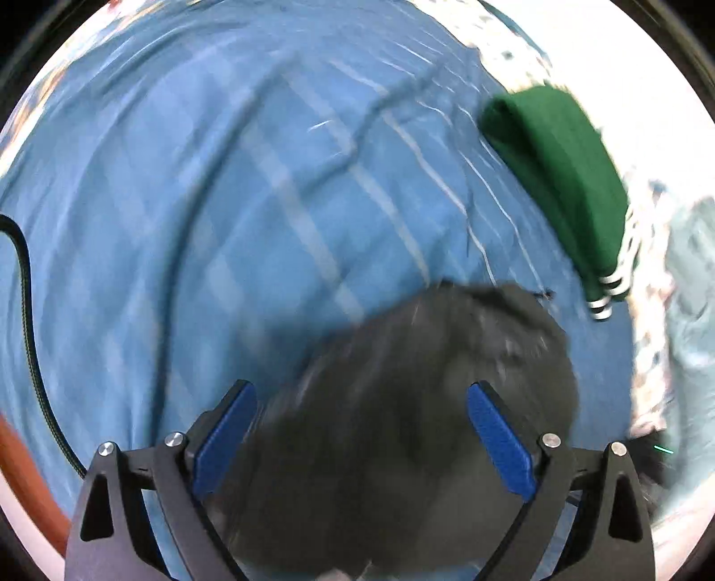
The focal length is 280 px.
If you measured from the camera, how much farther would the green garment seen at (x=559, y=170) be than the blue striped bedsheet seen at (x=224, y=201)?
A) 0.08 m
B) 0.13 m
A
camera distance: the surface at (x=272, y=317) less than the surface at (x=345, y=137)?
A) Yes
B) No
A
What is the distance between the camera and the surface at (x=578, y=232)?
A) 0.52 m
B) 0.16 m
C) 0.29 m
D) 0.95 m
C
